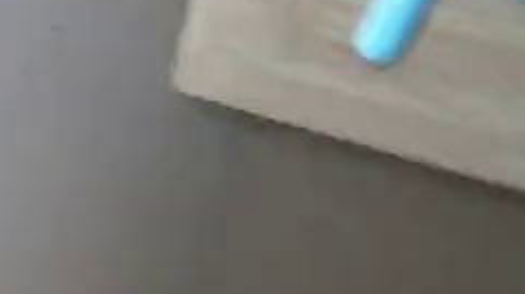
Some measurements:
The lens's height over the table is 46.1 cm.
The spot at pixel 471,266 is 0.0 cm above the table.
